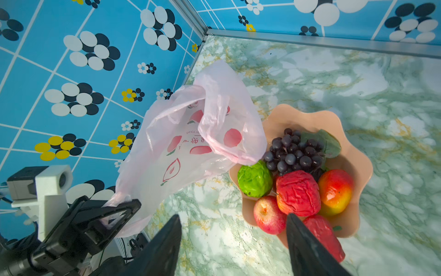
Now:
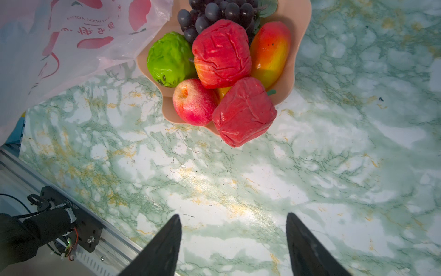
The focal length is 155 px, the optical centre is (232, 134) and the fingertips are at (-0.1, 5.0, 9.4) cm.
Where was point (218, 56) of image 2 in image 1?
[297, 203]
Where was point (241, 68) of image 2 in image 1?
[314, 211]
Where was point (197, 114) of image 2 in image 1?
[272, 229]
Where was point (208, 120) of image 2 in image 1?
[280, 232]
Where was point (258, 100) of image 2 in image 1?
[328, 241]
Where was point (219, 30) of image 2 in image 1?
[298, 184]
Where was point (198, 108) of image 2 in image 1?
[274, 226]
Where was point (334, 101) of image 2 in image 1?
[404, 236]
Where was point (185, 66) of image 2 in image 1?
[265, 187]
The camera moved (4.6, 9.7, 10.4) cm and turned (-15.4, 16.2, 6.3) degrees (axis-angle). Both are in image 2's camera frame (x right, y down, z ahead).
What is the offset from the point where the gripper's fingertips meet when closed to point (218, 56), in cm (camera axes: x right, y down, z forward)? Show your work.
In image 1: (297, 203)
Lens distortion: small, but non-square pixels can throw off triangulation
Depth ≈ 15.9 cm
Right of the camera ≈ -1.5 cm
Down from the camera ≈ -7.5 cm
From the fingertips = (right, down, depth) − fingertips = (-1.5, -7.5, 15.9) − (-0.1, 5.0, 9.4) = (-1.4, -12.5, 6.5) cm
Between the fingers? no
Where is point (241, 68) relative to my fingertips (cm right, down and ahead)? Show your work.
In image 1: (314, 211)
Lens distortion: small, but non-square pixels can throw off triangulation
Depth ≈ 16.9 cm
Right of the camera ≈ 1.0 cm
Down from the camera ≈ -6.7 cm
From the fingertips = (right, down, depth) − fingertips = (1.0, -6.7, 16.9) − (-0.1, 5.0, 9.4) = (1.1, -11.7, 7.5) cm
Between the fingers? no
